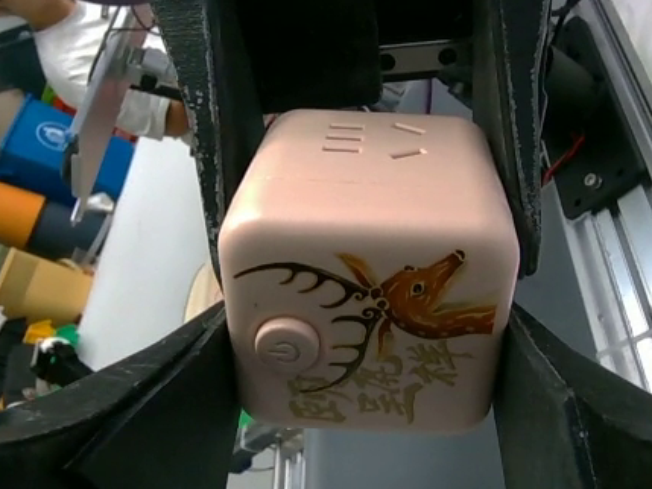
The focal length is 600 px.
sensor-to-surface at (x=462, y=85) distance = 0.428 m
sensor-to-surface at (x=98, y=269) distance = 2.493 m
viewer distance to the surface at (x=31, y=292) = 2.303 m
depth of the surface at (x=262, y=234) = 0.109 m
